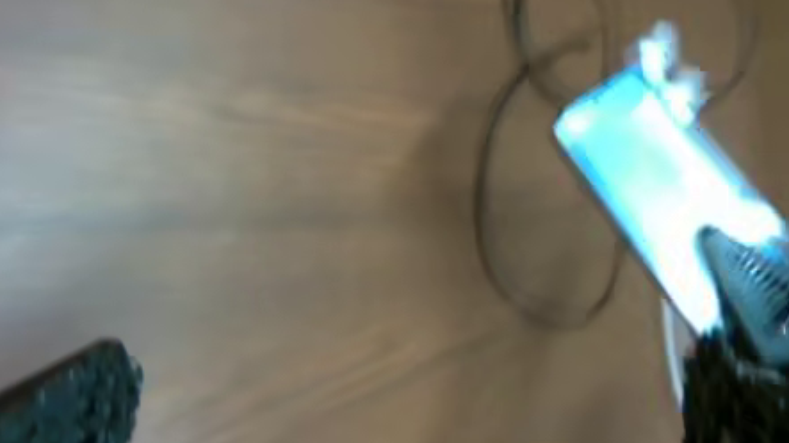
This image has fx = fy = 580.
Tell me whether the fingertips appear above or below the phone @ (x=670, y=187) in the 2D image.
Below

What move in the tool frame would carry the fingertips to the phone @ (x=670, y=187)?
14.9 cm to the right; 8.9 cm down; 22.8 cm forward

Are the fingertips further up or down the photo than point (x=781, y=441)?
Up

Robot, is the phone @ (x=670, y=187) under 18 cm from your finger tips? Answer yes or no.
No

